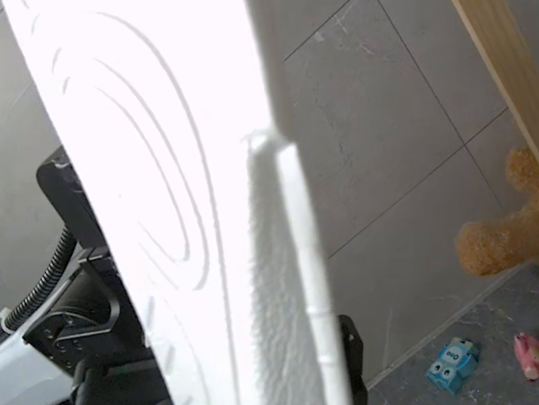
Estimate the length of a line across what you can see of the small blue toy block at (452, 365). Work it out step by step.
Actual size ≈ 7.5 cm
Edge pixels: (438, 387), (470, 340)
Size in the image = √((470 − 438)² + (387 − 340)²) = 57 px
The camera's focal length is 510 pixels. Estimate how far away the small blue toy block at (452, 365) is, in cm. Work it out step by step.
Depth = focal length × actual size ÷ size in the image = 510 × 7.5 ÷ 57 = 67.1 cm
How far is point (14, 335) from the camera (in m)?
0.285
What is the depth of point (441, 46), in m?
0.687
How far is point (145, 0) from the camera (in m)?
0.076
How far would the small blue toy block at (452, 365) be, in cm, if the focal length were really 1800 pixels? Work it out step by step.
Depth = focal length × actual size ÷ size in the image = 1800 × 7.5 ÷ 57 = 236.8 cm
